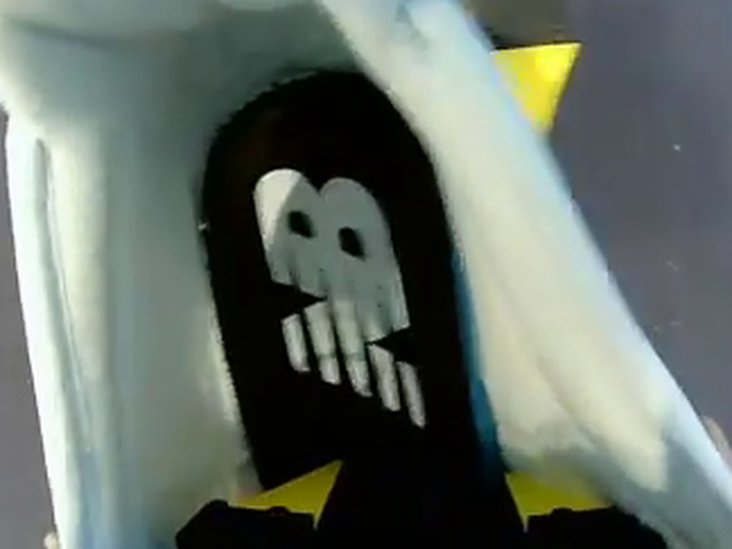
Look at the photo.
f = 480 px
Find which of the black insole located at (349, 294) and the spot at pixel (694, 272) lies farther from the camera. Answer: spot at pixel (694, 272)
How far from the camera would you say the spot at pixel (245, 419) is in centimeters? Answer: 10.8
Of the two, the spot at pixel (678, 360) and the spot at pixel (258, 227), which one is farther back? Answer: spot at pixel (678, 360)
